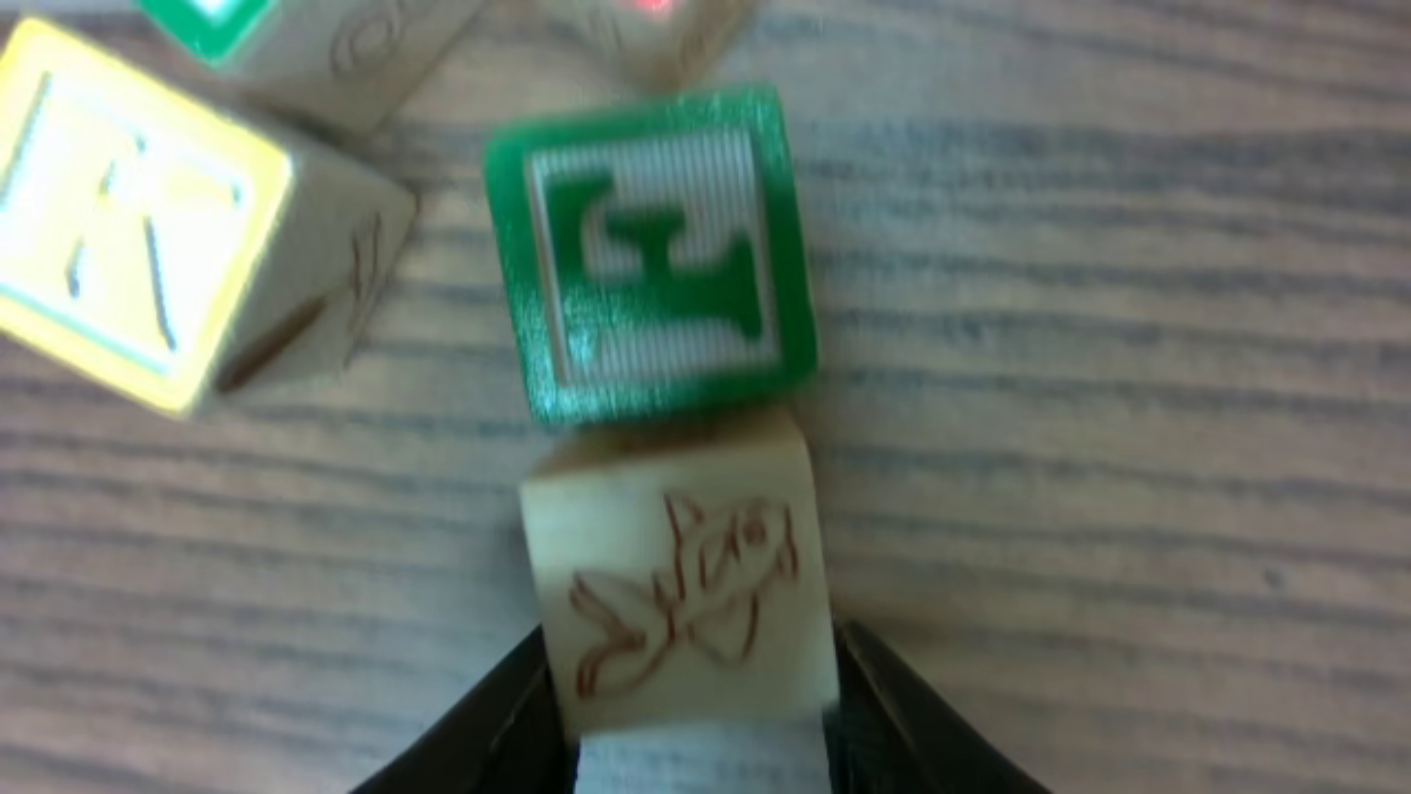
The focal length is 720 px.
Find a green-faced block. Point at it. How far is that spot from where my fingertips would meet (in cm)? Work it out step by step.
Where the fingertips would meet: pixel (697, 657), depth ≈ 9.5 cm
Green-faced block: pixel (644, 199), depth ≈ 6.8 cm
Forward = object depth - fingertip depth = 6.8 - 9.5 = -2.7 cm
Right of the fingertips ≈ -0.5 cm
Down from the fingertips ≈ -5.3 cm
Distance = √(forward² + right² + down²) = √((-2.7)² + (-0.5)² + (-5.3)²) = 6.0 cm
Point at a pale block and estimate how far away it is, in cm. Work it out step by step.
Position in the image: (669, 517)
Edge pixels: (538, 595), (820, 559)
Size in pixels = √((820 - 538)² + (595 - 559)²) = 284 px
True size ≈ 2.9 cm
Distance from the camera = focal length · true size / size in pixels = 720 · 2.9 / 284 = 7.4 cm
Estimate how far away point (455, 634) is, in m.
0.107
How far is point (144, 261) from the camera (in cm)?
7.1
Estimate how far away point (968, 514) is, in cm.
10.3
